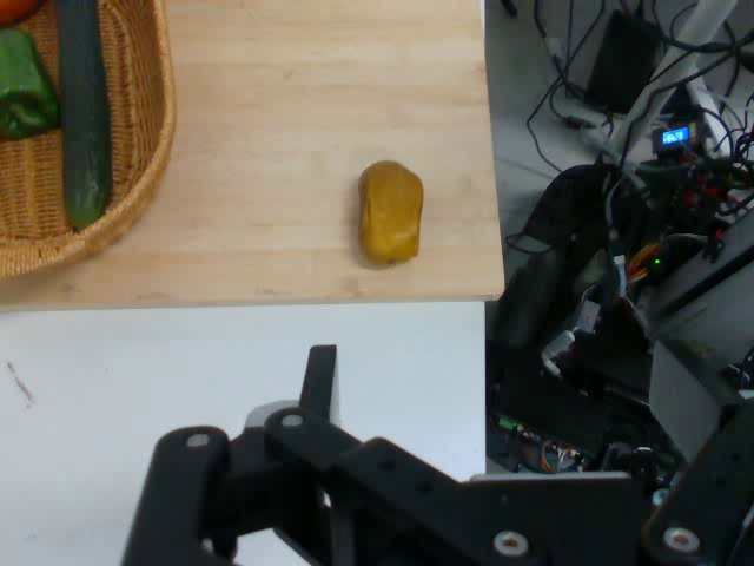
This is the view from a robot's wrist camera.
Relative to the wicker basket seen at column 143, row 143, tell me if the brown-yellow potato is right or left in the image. Right
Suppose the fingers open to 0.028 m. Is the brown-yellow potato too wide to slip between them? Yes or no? Yes
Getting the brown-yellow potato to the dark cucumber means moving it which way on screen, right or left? Left
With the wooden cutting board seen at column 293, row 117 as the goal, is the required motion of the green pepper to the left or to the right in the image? Right
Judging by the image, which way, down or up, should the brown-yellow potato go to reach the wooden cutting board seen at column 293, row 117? Up
